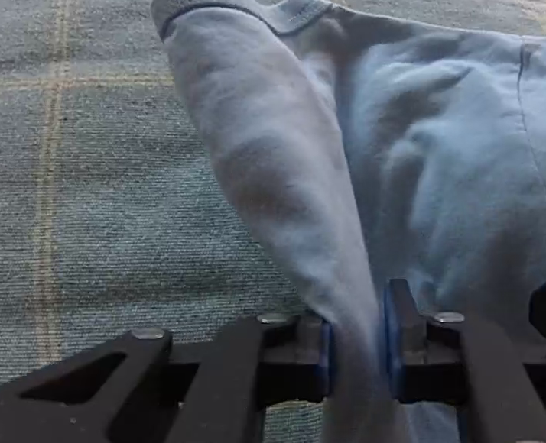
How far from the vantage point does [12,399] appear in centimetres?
7.3

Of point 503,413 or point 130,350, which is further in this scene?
point 130,350

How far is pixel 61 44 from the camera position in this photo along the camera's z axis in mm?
261

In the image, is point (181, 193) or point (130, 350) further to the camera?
point (181, 193)

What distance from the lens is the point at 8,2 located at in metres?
0.272

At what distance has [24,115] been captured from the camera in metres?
0.235

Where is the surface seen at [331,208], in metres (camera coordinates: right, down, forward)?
(0.014, -0.003, 0.135)

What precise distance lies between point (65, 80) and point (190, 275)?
11.3cm

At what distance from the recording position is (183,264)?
0.708 ft

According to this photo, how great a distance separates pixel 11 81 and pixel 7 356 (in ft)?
0.427

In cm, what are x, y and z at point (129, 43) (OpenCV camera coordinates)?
(-7.4, -8.7, 27.1)

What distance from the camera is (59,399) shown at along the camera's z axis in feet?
0.285

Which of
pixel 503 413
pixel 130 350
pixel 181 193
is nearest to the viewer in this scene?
pixel 503 413

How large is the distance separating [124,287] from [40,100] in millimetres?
99

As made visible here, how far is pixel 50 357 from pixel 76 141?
0.094 m

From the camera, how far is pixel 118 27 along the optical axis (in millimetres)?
275

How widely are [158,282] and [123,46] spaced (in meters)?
0.128

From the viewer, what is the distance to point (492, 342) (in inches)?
3.83

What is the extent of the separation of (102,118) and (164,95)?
3.2 cm

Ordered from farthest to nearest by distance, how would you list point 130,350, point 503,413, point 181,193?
1. point 181,193
2. point 130,350
3. point 503,413

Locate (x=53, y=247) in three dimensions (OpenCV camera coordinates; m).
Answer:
(-0.084, 0.011, 0.207)

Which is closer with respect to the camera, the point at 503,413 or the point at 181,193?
the point at 503,413

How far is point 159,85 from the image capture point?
25.9 cm
